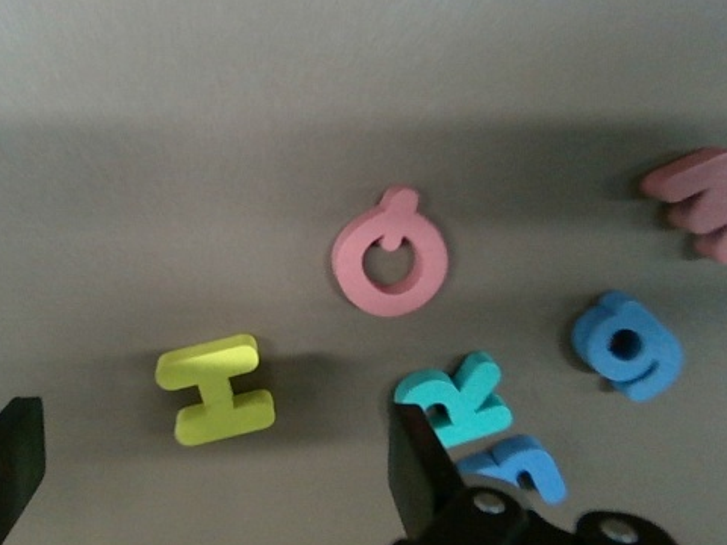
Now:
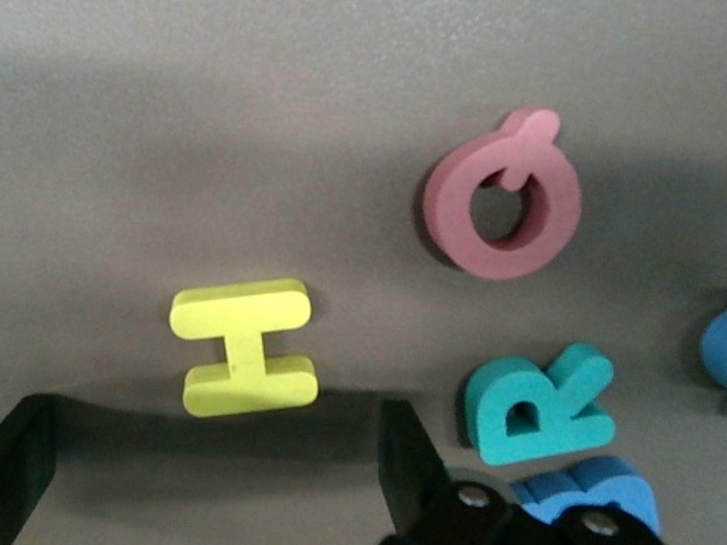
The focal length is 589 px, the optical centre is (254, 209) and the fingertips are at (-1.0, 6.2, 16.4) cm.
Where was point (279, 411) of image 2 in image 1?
[248, 433]
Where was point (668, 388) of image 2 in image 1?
[553, 376]
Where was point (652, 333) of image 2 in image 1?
[531, 336]
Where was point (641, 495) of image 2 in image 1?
[545, 464]
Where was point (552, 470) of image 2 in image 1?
[474, 452]
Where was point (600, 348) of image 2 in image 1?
[491, 354]
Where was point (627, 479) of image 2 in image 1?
[532, 452]
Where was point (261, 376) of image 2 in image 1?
[230, 410]
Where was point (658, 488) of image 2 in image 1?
[558, 457]
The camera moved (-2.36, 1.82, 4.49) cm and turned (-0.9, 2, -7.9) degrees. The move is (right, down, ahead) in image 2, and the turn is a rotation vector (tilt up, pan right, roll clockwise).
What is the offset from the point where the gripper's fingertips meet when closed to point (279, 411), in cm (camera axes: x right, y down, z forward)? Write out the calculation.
Same point in image 1: (248, 433)
Lens distortion: small
Without the rotation = (248, 433) rotated by (0.9, -2, 7.9) degrees = (198, 419)
Disparity in x = 198 - 279 = -81 px
Pixels from centre = 198 - 254 = -56 px
Depth = (focal length * move right - pixels from centre * move ahead) / disparity = (589 * (-2.36) - (-56) * 4.49) / (-81) = (-1390.04 - (-251.44)) / (-81) = -1138.6 / (-81) = 14.1 cm
Right of the camera = (x - centre x) * depth / focal length = (279 - 254) * 14.1 / 589 = 0.6 cm
Down from the camera = (y - centre y) * depth / focal length = (411 - 209) * 14.1 / 589 = 4.8 cm
From the fingertips = (right, down, depth) - fingertips = (0.6, 4.8, 14.1) - (-1.0, 6.2, 16.4) = (1.6, -1.4, -2.3) cm
Between the fingers? maybe
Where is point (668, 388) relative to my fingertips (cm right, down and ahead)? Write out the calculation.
Same point in image 1: (553, 376)
Lens distortion: small
Without the rotation = (553, 376) rotated by (0.9, -2, 7.9) degrees = (502, 401)
Disparity in x = 502 - 668 = -166 px
Pixels from centre = 502 - 254 = 248 px
Depth = (focal length * move right - pixels from centre * move ahead) / disparity = (589 * (-2.36) - 248 * 4.49) / (-166) = (-1390.04 - 1113.52) / (-166) = -2503.56 / (-166) = 15.1 cm
Right of the camera: about 10.8 cm
Down from the camera: about 4.7 cm
From the fingertips = (right, down, depth) - fingertips = (10.8, 4.7, 15.1) - (-1.0, 6.2, 16.4) = (11.8, -1.5, -1.3) cm
Between the fingers? no
